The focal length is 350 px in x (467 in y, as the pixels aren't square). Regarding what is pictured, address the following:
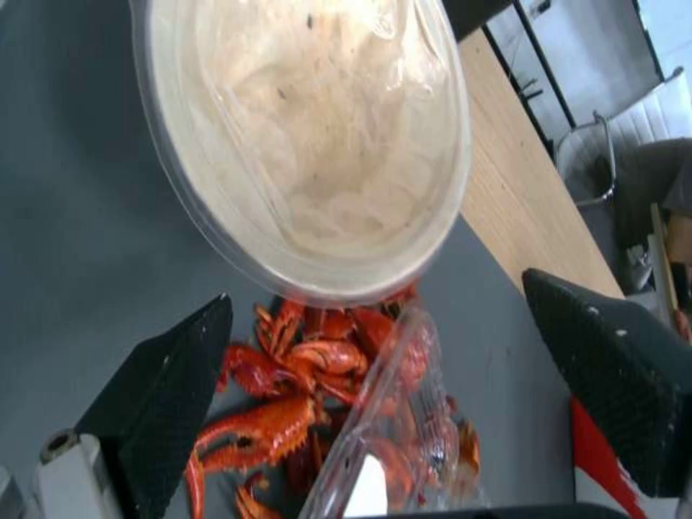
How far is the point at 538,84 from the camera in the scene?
2.492 meters

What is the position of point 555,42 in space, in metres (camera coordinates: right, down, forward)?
(1.398, -1.095, 2.301)

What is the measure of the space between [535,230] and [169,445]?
0.503 meters

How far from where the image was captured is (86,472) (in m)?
0.064

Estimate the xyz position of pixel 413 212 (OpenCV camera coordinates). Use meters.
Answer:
(0.036, -0.019, 0.182)

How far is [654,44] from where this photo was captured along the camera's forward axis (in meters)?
1.993

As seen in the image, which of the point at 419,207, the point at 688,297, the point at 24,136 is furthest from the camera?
the point at 688,297

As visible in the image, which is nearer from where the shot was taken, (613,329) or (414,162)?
(613,329)

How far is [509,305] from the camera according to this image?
0.384 metres

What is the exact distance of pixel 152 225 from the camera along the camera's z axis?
0.513ft

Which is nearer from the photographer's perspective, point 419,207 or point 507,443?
point 419,207

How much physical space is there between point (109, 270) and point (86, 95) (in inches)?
2.27

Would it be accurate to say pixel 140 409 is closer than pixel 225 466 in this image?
Yes

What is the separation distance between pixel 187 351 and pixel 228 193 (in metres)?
0.038

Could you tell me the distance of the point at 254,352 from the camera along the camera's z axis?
0.546ft

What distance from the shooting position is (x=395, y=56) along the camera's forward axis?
227 mm

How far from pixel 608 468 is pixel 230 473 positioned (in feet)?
1.340

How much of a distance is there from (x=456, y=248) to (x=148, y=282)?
261mm

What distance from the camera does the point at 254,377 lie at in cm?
16.4

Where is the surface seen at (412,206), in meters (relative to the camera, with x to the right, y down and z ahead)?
(0.036, -0.022, 0.186)

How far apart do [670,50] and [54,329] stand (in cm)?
286.9

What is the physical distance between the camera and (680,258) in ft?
3.968

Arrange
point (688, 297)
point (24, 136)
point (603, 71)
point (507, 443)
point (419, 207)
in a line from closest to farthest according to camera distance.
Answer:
1. point (24, 136)
2. point (419, 207)
3. point (507, 443)
4. point (688, 297)
5. point (603, 71)
